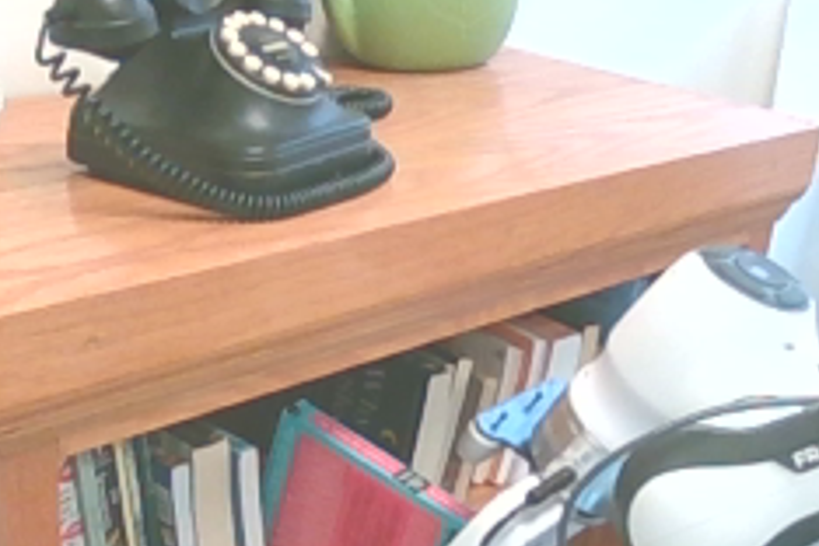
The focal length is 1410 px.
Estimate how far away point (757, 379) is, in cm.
79.0
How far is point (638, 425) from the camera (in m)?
0.826
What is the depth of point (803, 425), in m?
0.685
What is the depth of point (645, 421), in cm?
82.3
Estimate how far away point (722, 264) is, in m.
0.784
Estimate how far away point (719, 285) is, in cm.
77.3
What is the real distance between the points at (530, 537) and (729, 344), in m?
0.161
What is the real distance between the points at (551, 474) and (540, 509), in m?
0.025
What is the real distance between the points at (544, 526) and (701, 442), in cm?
15.0
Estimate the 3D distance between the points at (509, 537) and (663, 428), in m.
0.110
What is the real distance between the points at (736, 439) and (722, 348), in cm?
9.0
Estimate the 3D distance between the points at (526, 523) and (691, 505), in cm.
14.4
